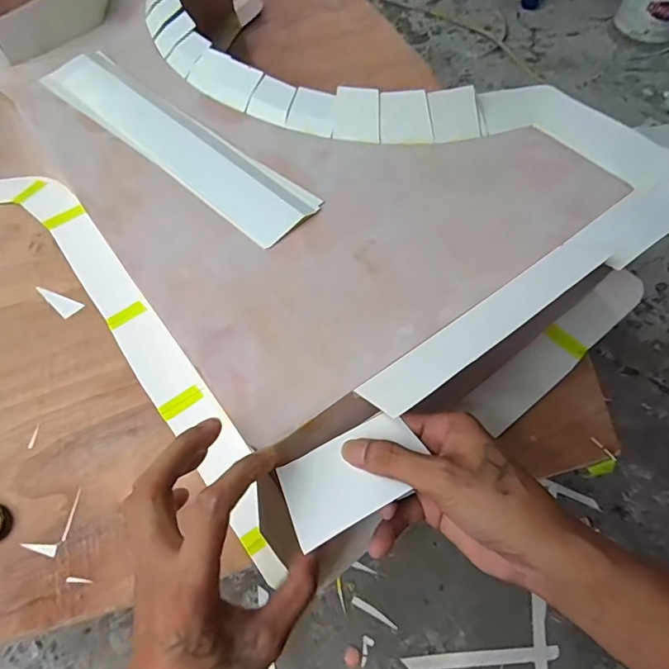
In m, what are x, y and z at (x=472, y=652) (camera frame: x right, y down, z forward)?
(0.165, 0.379, 0.568)

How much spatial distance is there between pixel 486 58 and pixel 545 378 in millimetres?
1024

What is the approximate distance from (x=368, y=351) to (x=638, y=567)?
199 mm

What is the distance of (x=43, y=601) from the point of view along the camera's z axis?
388 mm

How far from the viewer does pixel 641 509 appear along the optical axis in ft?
2.119

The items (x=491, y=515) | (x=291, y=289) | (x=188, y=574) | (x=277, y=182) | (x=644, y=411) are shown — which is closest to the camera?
(x=188, y=574)

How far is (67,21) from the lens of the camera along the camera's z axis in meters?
0.550

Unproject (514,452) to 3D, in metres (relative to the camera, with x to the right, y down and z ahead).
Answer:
(0.167, 0.109, 0.443)

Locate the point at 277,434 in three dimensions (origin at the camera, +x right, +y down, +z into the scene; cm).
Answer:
(-3.7, 6.6, 31.5)

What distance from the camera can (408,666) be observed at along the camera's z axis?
55.8cm

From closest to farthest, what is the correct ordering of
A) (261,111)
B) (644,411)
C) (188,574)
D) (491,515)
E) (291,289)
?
(188,574)
(491,515)
(291,289)
(261,111)
(644,411)

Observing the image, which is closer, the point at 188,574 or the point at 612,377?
the point at 188,574

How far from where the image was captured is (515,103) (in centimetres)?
46.9

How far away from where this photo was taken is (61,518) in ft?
1.384

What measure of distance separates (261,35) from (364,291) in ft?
2.182

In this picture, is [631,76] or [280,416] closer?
[280,416]

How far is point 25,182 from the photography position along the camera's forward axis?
61.9cm

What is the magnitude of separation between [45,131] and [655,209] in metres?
0.570

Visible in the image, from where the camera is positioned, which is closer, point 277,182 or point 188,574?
point 188,574

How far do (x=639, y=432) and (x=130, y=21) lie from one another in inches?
35.29

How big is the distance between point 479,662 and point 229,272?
0.536 meters

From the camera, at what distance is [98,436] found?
17.96 inches

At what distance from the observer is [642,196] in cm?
40.2
